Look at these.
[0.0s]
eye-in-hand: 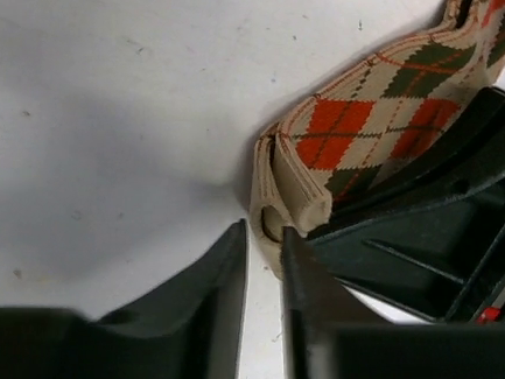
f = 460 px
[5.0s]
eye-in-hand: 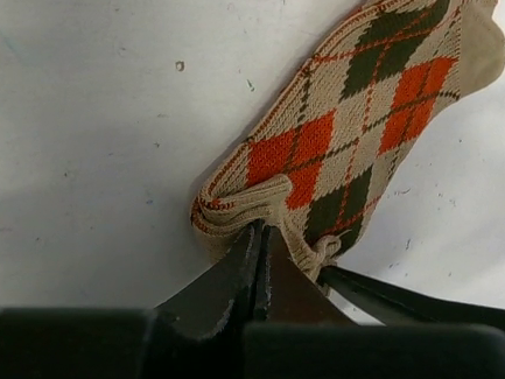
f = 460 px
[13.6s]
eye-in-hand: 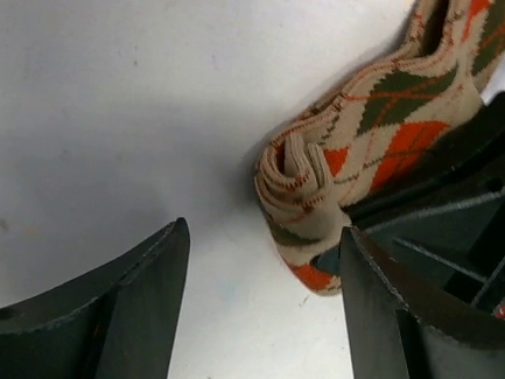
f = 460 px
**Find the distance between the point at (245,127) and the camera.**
The z-distance from the camera to the point at (245,127) is 15.9 centimetres.

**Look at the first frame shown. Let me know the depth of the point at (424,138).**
The point at (424,138) lies at roughly 24.3 centimetres from the camera.

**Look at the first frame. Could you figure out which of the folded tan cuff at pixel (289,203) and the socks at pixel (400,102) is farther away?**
Of the folded tan cuff at pixel (289,203) and the socks at pixel (400,102), the more distant from the viewpoint is the socks.

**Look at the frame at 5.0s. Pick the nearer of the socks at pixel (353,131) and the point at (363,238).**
Between the socks at pixel (353,131) and the point at (363,238), the one closer to the camera is the socks at pixel (353,131).

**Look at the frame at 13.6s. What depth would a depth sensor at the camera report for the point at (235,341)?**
Looking through the camera, the point at (235,341) is about 21.2 centimetres away.

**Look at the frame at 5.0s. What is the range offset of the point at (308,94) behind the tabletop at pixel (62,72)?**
The front-to-back separation from the tabletop at pixel (62,72) back to the point at (308,94) is 4.4 centimetres.

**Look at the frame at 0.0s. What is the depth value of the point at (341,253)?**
The depth of the point at (341,253) is 20.4 centimetres.

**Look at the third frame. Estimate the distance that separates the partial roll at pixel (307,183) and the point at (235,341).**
distance from the partial roll at pixel (307,183) to the point at (235,341) is roughly 9.2 centimetres

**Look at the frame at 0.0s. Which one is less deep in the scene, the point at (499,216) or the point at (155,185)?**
Between the point at (155,185) and the point at (499,216), the nearer to the camera turns out to be the point at (155,185).

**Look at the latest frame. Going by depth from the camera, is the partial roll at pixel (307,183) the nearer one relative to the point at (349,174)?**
Yes

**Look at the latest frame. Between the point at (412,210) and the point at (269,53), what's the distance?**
The straight-line distance between the point at (412,210) and the point at (269,53) is 8.9 centimetres.

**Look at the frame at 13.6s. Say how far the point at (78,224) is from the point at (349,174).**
In the real scene, the point at (78,224) and the point at (349,174) are separated by 10.6 centimetres, point to point.

